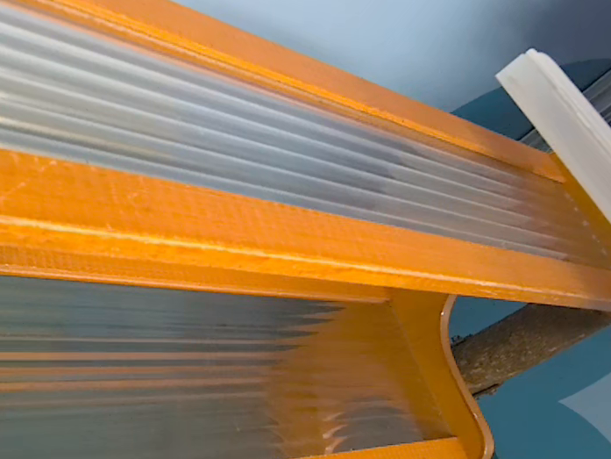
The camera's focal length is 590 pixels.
Q1. Give me the depth of the point at (x=608, y=82).
[A] 168 cm
[B] 76 cm
A1. [B] 76 cm

Q2. Give me the depth of the point at (x=396, y=33).
[A] 28 cm
[B] 115 cm
[C] 14 cm
[D] 57 cm
A2. [D] 57 cm

Q3. Give me the depth of the point at (x=103, y=7).
[A] 17 cm
[B] 29 cm
A3. [A] 17 cm

Q4. Give me the depth of the point at (x=535, y=388).
[A] 82 cm
[B] 46 cm
A4. [A] 82 cm

Q5. Give me the depth of the point at (x=174, y=17).
[A] 20 cm
[B] 13 cm
A5. [A] 20 cm

Q6. Give me the depth of the point at (x=399, y=454).
[A] 39 cm
[B] 20 cm
[C] 76 cm
A6. [A] 39 cm

Q7. Report the depth value at the point at (x=54, y=182).
[A] 12 cm
[B] 23 cm
A7. [A] 12 cm

